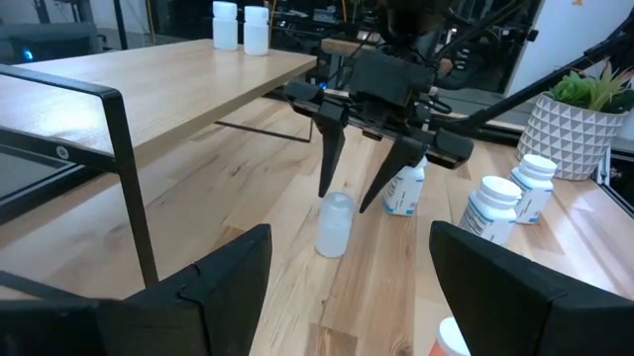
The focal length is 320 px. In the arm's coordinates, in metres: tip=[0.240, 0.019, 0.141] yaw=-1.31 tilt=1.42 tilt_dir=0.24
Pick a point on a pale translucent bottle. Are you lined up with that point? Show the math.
Pale translucent bottle: pixel (338, 203)
Going straight down, the gripper lands: below the image
Offset right in the image ≈ 0.018 m
Offset up in the image ≈ 0.173 m
Image right, in the arm's axes = (cos(yaw), sin(yaw)) = (cos(-1.31), sin(-1.31)) = (0.258, -0.966)
Image up, in the arm's axes = (-sin(yaw), cos(yaw)) = (0.966, 0.258)
Move = offset right · image right + offset up · image up = 0.018 · (0.258, -0.966) + 0.173 · (0.966, 0.258) = (0.172, 0.027) m
Target = tip + move = (0.240, 0.019) + (0.172, 0.027) = (0.412, 0.046) m
Distance to move = √(0.172² + 0.027²) = 0.174 m
Lined up (within 0.02 m)? 0.174 ≥ 0.02, so no
